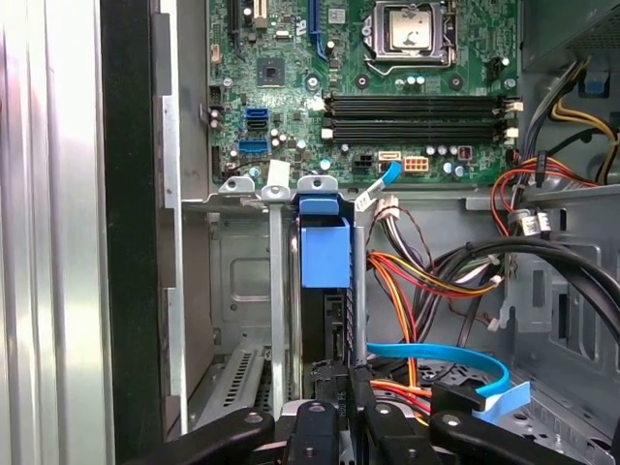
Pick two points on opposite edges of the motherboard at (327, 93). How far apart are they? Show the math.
Real span ≈ 24.6 cm
Endpoints: (208, 93), (515, 93)
Span in pixels = 515 − 208 = 307 px
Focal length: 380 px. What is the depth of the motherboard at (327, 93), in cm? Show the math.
Depth = focal length × real span ÷ span in pixels = 380 × 24.6 ÷ 307 = 30.4 cm
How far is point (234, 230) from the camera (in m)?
0.320
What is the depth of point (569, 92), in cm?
31.9
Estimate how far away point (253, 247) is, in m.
0.322
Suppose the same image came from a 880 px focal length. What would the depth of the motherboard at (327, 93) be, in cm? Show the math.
Depth = focal length × real span ÷ span in pixels = 880 × 24.6 ÷ 307 = 70.5 cm
